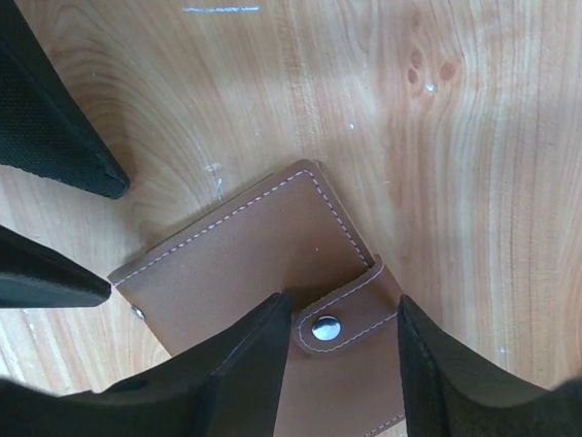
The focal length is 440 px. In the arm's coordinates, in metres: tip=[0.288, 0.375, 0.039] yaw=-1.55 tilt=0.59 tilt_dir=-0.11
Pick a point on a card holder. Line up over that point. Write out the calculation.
Card holder: pixel (275, 242)
Going straight down, the gripper lands at: (339, 301)
Offset right in the image: about -0.022 m
Offset up in the image: about 0.018 m
Image right, in the arm's axes = (cos(yaw), sin(yaw)) = (cos(-1.55), sin(-1.55)) = (0.021, -1.000)
Image up, in the arm's axes = (-sin(yaw), cos(yaw)) = (1.000, 0.021)
Move = offset right * image right + offset up * image up = -0.022 * (0.021, -1.000) + 0.018 * (1.000, 0.021) = (0.018, 0.022) m
Target = tip + move = (0.288, 0.375) + (0.018, 0.022) = (0.306, 0.397) m
Distance to move = sqrt(0.018^2 + 0.022^2) = 0.028 m
Lined up to begin with (within 0.02 m)? 0.028 >= 0.02, so no
